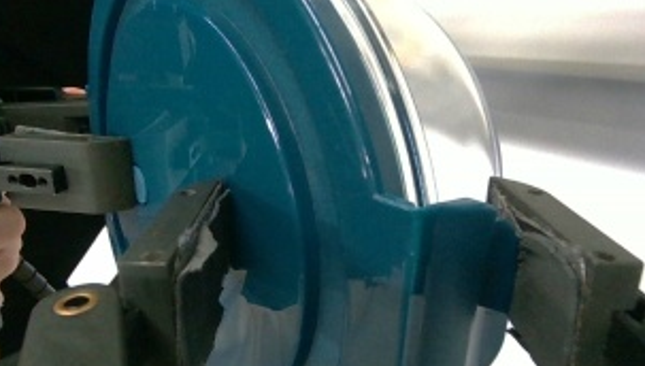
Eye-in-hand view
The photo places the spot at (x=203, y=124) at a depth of 101 mm.
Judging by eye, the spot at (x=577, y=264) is 67 mm from the camera.
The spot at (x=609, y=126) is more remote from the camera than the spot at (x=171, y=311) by 154 mm.
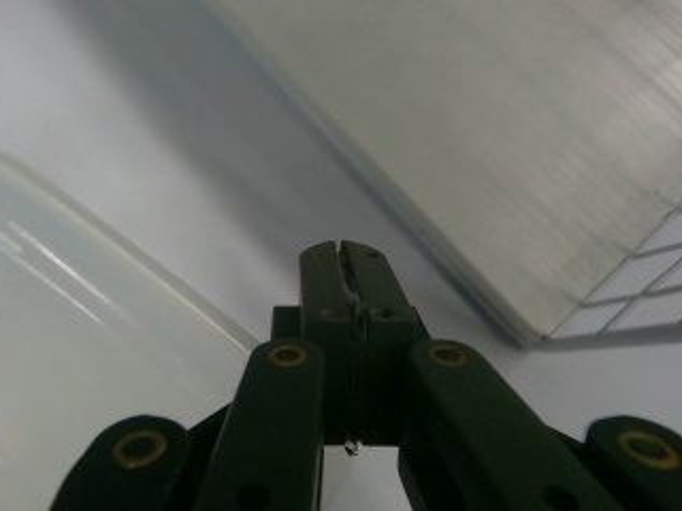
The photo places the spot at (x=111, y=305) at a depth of 148 mm.
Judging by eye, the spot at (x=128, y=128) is 164 mm from the camera.
